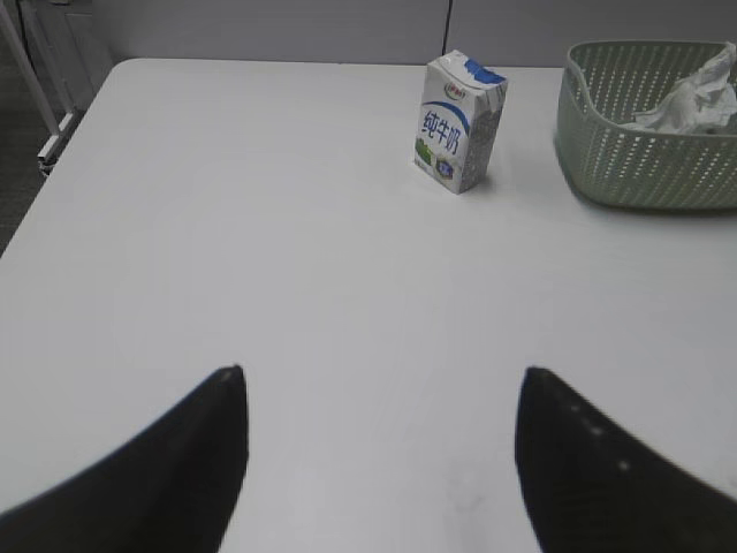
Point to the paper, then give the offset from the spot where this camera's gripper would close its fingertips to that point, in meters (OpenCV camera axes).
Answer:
[693,103], offset (0.283, -0.171, 0.386)

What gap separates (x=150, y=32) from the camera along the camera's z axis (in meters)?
0.654

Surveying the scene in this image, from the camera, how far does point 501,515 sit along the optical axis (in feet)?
1.105

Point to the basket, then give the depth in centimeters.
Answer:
(645,161), 46.6 centimeters

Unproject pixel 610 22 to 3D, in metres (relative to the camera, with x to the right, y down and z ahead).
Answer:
(0.275, -0.273, 0.657)

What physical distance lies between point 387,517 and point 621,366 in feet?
0.658

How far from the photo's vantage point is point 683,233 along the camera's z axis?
50.6 cm

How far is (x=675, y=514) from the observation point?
69 mm

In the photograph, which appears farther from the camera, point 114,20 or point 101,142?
point 114,20

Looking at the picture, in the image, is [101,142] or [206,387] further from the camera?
[101,142]

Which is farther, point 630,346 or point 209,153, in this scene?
point 209,153

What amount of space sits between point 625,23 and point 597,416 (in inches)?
26.98

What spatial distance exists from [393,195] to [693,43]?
324mm

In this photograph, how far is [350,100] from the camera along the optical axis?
633 mm

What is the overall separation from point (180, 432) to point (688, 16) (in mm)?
753

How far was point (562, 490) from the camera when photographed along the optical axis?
9.6cm

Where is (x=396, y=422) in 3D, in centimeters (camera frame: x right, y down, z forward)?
(1.6, 10.8, 37.4)

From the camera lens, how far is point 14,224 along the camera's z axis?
148.6 cm

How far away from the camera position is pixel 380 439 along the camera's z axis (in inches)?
14.40
